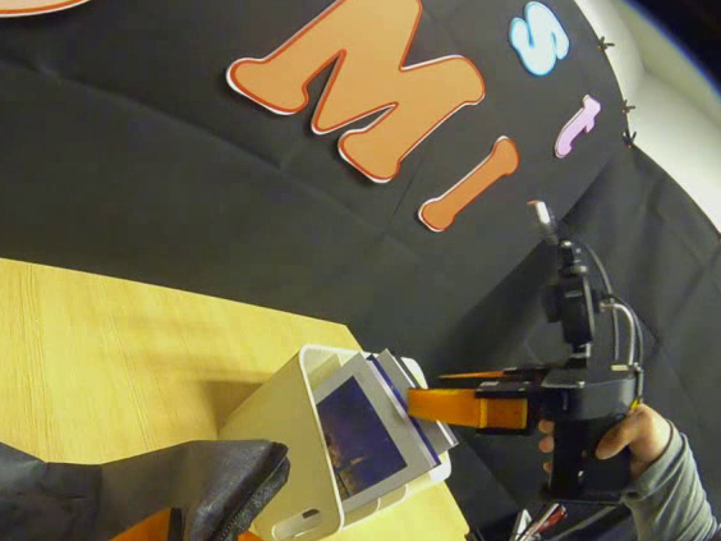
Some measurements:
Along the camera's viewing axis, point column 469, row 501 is 1.13 meters out.
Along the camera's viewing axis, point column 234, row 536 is 0.09 meters out.
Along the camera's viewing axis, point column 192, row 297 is 0.73 meters out.
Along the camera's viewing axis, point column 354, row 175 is 0.70 meters out.
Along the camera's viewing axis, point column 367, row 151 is 0.67 meters out.
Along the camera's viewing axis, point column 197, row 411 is 0.51 meters out.
